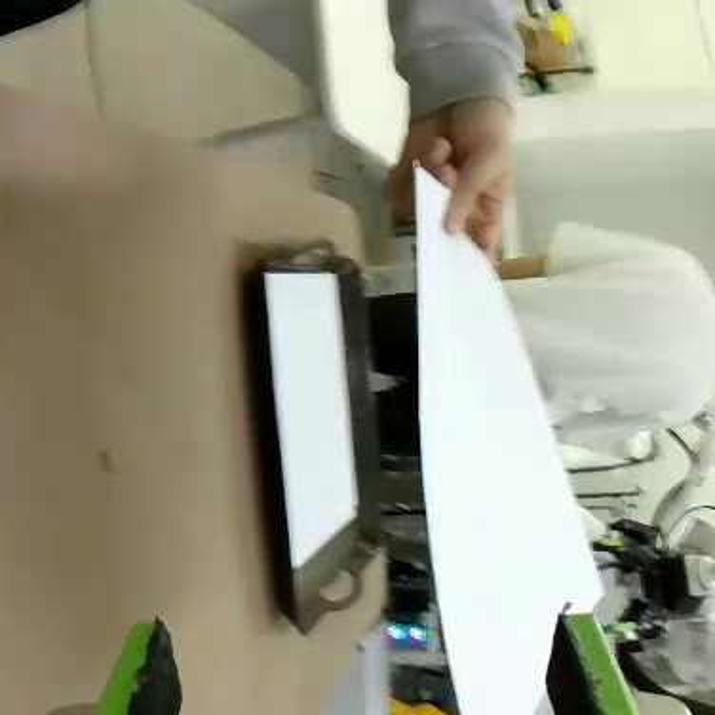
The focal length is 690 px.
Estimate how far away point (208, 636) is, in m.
0.548
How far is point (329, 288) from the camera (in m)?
0.823
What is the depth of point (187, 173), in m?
0.538
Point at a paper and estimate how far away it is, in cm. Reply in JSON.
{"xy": [301, 301], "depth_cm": 73.9}
